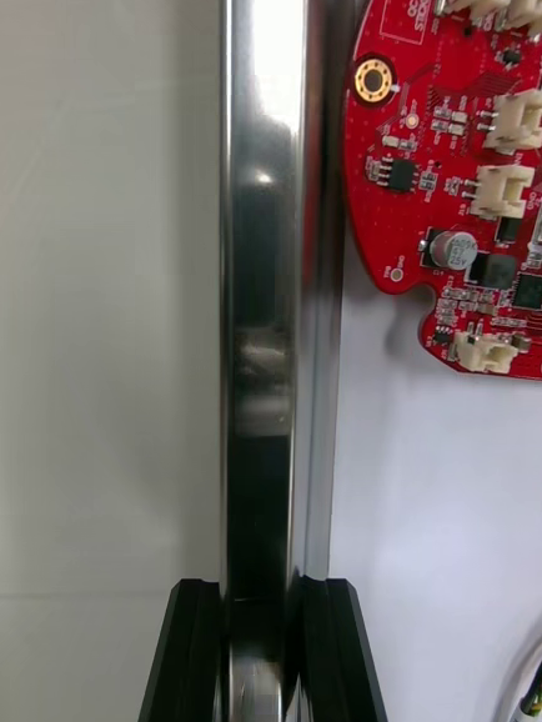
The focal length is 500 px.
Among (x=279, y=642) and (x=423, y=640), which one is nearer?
(x=279, y=642)

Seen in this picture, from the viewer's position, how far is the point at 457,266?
3.28 inches

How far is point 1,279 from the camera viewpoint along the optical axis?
101 mm

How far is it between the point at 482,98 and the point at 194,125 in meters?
0.051

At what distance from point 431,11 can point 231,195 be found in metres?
0.044

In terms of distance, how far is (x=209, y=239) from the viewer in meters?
0.100

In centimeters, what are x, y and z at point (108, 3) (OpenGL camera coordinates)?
(-3.0, 6.6, -8.8)

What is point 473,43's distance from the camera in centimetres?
7.7

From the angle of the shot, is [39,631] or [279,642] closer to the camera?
[279,642]

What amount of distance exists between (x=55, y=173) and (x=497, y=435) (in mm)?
110

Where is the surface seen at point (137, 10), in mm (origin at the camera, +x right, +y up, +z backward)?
(-24, 64, -88)

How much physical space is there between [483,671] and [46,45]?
0.178m

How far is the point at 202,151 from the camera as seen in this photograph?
3.73 inches

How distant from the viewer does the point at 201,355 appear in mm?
106

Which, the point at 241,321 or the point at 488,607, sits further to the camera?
the point at 488,607

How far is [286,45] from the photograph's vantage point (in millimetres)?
63

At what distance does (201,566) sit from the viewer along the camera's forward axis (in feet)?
0.397
